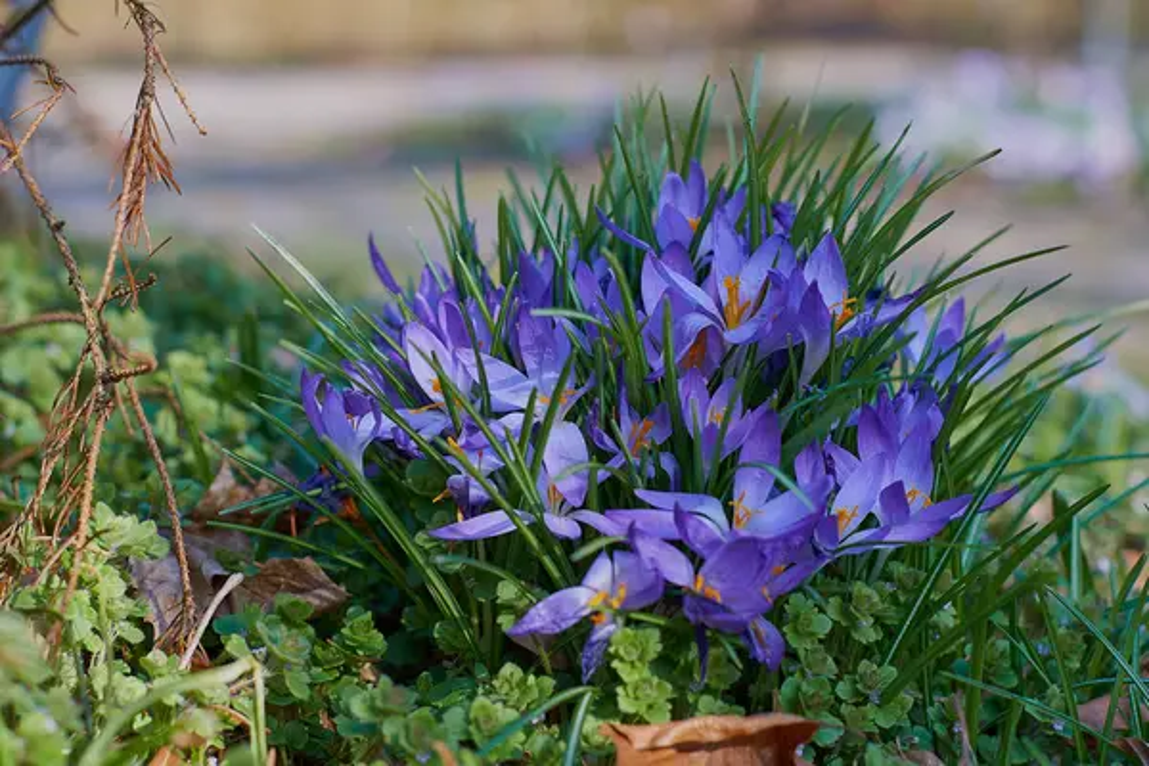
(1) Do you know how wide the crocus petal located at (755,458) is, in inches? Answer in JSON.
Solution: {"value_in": 0.4}
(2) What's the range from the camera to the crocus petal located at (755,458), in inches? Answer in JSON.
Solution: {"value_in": 22.1}
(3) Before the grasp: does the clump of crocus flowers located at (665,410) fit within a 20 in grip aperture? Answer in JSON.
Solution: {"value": true}
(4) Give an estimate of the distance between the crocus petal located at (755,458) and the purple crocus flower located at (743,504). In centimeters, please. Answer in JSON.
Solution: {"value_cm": 1.4}
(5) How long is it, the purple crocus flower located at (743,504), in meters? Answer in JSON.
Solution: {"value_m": 0.062}
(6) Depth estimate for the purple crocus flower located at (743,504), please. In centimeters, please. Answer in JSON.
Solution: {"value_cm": 56.4}
